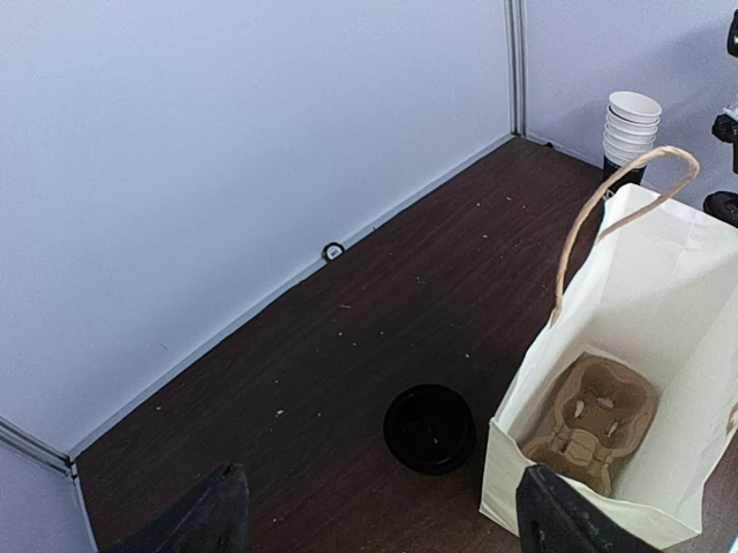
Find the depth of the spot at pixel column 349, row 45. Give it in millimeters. 502 mm
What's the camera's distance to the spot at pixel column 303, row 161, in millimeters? 560 mm
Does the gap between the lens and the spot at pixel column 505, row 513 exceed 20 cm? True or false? true
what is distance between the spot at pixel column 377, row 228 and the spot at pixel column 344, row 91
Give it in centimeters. 24.6 cm
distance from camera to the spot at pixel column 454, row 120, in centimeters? 71.6 cm
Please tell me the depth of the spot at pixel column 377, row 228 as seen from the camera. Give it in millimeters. 680 mm
